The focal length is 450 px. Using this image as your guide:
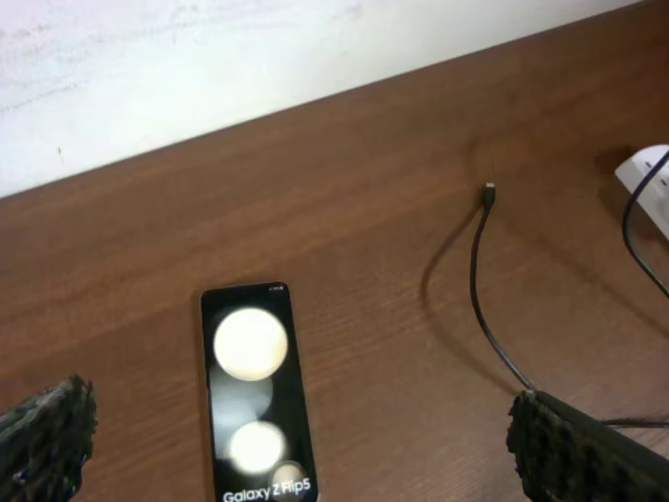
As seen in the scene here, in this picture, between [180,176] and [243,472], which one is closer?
[243,472]

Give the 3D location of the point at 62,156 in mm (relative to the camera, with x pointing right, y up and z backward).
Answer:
(-228, 79, -365)

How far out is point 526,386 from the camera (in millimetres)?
374

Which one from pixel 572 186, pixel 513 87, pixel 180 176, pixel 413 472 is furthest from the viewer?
pixel 513 87

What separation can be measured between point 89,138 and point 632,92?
0.59 meters

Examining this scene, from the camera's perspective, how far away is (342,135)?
45.2cm

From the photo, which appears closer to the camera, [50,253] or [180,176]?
[50,253]

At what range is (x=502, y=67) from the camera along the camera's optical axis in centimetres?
52.8

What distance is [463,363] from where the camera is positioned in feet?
1.23

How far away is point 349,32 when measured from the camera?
40.7 centimetres

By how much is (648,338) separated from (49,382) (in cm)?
49.4

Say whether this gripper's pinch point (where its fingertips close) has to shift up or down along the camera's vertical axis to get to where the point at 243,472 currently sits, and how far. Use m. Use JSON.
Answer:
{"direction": "down", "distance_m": 0.120}

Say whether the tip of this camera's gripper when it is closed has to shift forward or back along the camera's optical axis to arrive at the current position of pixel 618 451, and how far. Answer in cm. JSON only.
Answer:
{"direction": "back", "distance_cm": 2.4}

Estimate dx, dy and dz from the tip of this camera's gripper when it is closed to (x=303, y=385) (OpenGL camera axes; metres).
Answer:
(-0.018, -0.068, -0.248)

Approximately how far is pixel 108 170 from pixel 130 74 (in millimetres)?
103

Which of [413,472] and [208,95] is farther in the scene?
[208,95]

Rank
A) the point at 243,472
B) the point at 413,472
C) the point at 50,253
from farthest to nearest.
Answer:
the point at 50,253, the point at 413,472, the point at 243,472

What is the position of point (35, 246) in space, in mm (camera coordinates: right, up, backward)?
(-247, 4, -359)

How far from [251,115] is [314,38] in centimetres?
9.4

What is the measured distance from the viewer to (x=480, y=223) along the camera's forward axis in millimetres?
432

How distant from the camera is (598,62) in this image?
1.829 feet

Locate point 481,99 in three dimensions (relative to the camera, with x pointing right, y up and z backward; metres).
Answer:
(0.160, 0.165, -0.502)

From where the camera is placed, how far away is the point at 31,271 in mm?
350

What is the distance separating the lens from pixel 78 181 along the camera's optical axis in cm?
38.9

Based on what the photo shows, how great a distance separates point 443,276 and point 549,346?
105 millimetres

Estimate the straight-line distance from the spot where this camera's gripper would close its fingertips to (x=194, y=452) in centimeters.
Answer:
26.5

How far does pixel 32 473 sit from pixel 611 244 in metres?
0.49
